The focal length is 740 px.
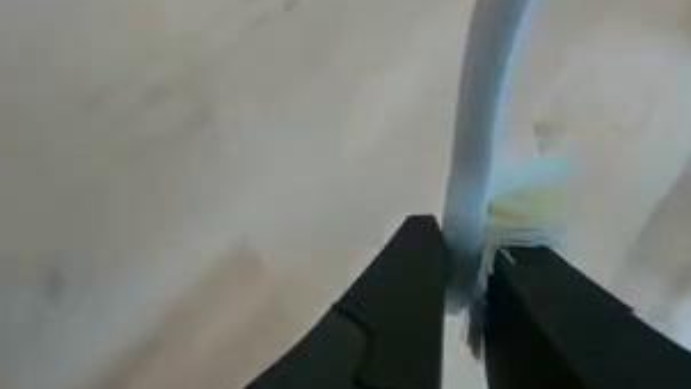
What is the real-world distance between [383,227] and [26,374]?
8.3 cm

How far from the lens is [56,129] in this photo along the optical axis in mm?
118

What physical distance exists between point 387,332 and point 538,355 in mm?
15

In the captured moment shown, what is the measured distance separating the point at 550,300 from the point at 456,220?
0.85 inches

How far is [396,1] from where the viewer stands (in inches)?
6.37

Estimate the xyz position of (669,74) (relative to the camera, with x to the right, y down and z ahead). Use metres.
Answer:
(0.123, -0.046, 0.271)

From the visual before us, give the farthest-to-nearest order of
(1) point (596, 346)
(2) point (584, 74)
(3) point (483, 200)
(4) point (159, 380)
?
(2) point (584, 74)
(4) point (159, 380)
(3) point (483, 200)
(1) point (596, 346)

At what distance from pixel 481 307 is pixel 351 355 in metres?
0.034

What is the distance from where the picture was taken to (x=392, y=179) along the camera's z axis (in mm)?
177

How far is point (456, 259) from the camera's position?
98 millimetres

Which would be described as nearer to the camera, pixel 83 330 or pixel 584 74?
pixel 83 330

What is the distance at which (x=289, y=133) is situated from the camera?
15.1cm

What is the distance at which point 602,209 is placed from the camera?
0.260m

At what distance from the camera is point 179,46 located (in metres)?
0.129

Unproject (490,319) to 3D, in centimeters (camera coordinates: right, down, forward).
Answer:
(1.8, 1.5, 9.3)

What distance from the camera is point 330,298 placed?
17.3 cm

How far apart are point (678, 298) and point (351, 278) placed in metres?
0.224

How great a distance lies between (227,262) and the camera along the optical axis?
0.491 ft

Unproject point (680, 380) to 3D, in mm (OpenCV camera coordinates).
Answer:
(28, 15, 62)

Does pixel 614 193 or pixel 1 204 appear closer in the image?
pixel 1 204

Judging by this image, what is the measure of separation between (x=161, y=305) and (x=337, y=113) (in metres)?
0.052

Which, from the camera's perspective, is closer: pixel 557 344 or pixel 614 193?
pixel 557 344

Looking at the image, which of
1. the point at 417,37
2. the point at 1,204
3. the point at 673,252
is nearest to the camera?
the point at 1,204
